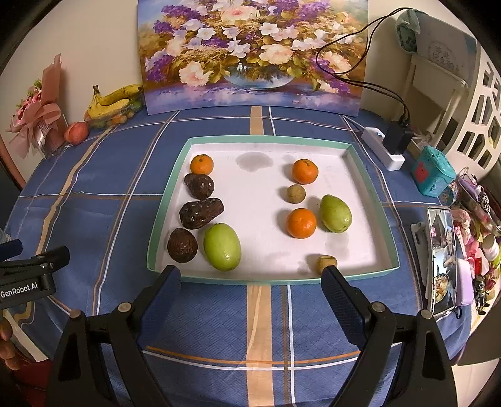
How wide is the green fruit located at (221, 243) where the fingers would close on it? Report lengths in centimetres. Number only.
3.7

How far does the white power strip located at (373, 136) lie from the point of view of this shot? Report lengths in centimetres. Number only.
33.0

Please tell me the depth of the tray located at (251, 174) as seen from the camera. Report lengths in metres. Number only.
0.285

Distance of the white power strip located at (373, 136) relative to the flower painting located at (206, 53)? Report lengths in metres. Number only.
0.428

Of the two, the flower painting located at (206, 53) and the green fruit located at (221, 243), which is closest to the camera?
green fruit

